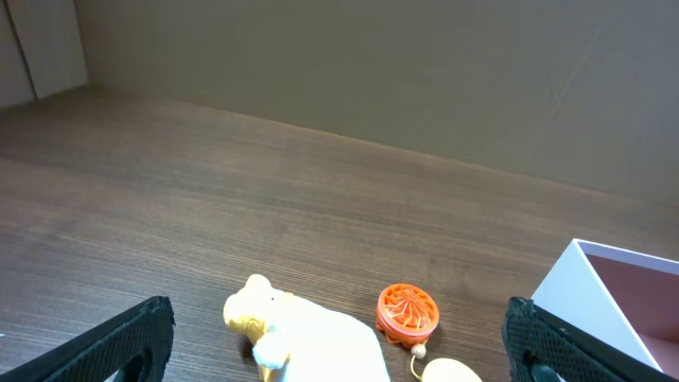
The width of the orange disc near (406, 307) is five centimetres.
